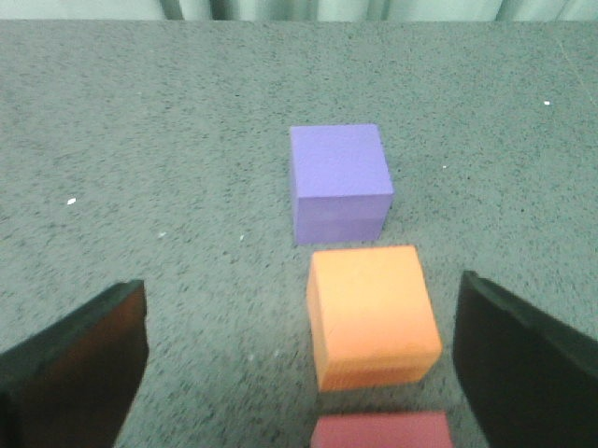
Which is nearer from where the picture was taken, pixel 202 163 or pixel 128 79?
pixel 202 163

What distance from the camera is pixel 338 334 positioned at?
230mm

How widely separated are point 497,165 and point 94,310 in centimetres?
35.9

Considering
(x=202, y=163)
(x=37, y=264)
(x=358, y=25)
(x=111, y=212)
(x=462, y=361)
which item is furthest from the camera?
(x=358, y=25)

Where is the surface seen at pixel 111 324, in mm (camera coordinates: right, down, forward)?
(-34, 22, 84)

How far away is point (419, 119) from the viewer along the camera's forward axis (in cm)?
40.5

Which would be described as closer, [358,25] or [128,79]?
[128,79]

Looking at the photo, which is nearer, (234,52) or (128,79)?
(128,79)

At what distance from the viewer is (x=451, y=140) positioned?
0.392 meters

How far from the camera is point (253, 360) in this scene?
0.914 feet

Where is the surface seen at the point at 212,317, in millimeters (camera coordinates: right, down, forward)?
(-56, 73, 294)

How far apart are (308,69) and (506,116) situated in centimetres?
18.5

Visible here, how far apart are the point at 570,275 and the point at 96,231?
334 mm

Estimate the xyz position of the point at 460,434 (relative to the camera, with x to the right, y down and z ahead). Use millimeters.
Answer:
(89, 129, 257)

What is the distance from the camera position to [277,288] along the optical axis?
0.307 metres

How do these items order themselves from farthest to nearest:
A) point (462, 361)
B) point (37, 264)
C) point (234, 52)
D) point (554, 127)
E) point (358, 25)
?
point (358, 25) > point (234, 52) > point (554, 127) > point (37, 264) > point (462, 361)

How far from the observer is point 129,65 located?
43.1 centimetres

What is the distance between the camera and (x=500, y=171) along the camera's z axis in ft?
1.229

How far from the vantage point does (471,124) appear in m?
0.404

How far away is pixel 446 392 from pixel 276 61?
12.64 inches

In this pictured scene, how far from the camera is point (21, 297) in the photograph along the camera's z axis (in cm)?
29.7

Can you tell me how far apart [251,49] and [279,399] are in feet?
1.073

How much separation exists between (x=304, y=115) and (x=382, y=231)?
13.1 centimetres
